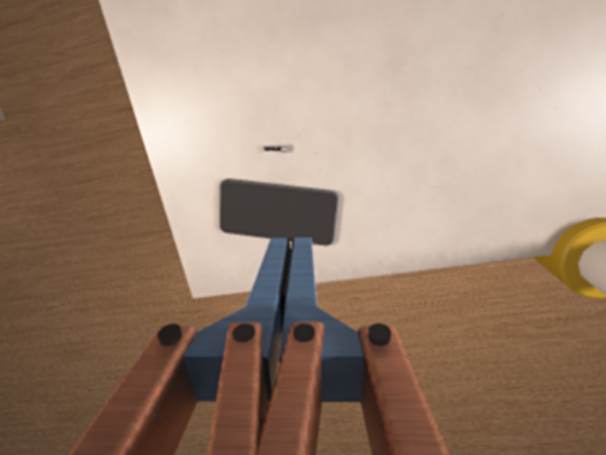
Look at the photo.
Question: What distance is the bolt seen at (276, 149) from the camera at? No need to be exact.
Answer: 15 in.

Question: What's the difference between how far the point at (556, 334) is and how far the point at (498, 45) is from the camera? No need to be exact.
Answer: 37 in.

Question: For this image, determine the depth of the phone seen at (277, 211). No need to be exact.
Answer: 16 in.

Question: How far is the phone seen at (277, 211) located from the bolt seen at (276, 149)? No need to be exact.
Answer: 3 in.

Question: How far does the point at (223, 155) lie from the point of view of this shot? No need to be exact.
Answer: 16 in.

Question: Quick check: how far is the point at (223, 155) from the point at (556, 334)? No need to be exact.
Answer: 57 in.

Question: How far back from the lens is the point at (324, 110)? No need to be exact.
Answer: 15 in.

